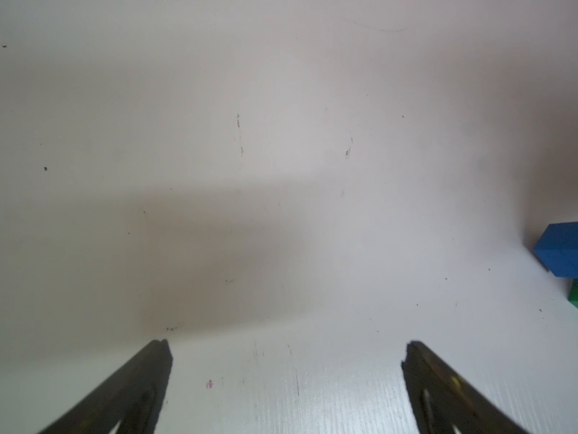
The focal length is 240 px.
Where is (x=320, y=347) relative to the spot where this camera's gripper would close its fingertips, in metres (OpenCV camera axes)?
(0.023, 0.036, 0.077)

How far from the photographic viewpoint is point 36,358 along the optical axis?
5.68 inches

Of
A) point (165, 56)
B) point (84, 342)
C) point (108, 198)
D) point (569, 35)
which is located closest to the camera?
point (84, 342)

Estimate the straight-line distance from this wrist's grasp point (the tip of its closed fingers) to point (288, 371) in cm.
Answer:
8.6

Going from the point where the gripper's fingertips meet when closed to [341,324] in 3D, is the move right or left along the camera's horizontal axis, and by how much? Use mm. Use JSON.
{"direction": "right", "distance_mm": 39}

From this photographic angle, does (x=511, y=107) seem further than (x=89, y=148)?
Yes

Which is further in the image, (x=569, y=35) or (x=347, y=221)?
(x=569, y=35)

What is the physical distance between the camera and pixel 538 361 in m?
0.20

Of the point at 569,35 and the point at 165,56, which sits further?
the point at 569,35

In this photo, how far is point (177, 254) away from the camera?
0.17m

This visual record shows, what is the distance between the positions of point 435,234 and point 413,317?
68mm

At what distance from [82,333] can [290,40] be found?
0.901 ft

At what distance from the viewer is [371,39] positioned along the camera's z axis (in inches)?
9.80

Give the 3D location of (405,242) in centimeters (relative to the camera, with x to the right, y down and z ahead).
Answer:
(9.7, 2.0, 20.2)

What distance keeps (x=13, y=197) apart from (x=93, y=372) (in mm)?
122

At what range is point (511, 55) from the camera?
0.28m

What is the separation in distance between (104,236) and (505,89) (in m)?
0.40

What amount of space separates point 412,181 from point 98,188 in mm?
251

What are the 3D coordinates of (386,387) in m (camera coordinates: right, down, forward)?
(0.070, 0.114, 0.174)

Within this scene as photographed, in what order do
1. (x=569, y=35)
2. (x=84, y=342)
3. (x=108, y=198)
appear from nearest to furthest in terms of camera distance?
(x=84, y=342) < (x=108, y=198) < (x=569, y=35)

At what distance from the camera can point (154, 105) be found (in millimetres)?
193

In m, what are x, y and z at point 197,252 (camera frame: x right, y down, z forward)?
(-0.066, 0.024, 0.173)

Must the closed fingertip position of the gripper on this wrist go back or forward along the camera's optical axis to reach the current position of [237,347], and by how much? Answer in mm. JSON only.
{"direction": "forward", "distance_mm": 68}

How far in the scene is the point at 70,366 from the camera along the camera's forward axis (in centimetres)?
14.6

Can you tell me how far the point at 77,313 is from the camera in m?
0.15

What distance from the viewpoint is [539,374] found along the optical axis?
0.20 metres

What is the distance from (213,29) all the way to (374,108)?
16.4cm
